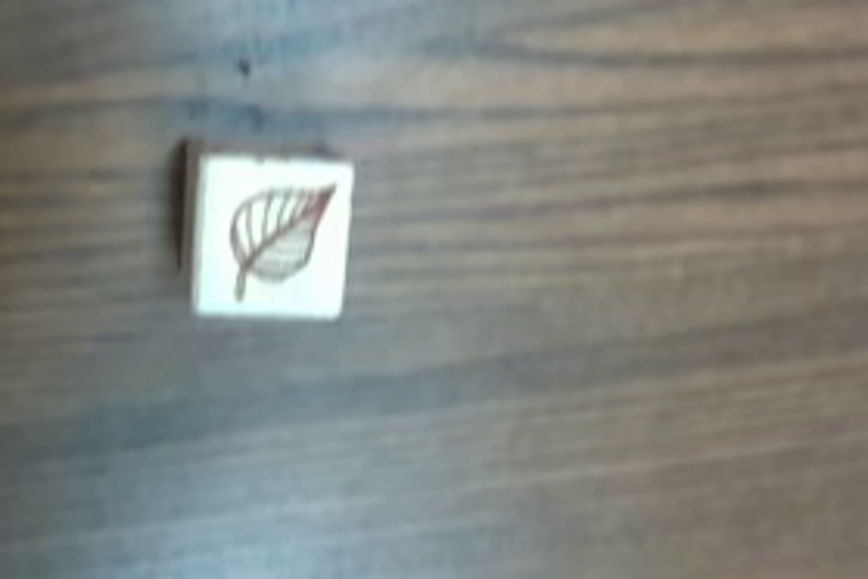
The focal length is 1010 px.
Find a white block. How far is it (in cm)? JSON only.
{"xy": [266, 200], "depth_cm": 18.9}
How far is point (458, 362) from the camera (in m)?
0.238
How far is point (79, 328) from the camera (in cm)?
22.1
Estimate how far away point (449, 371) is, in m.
0.238
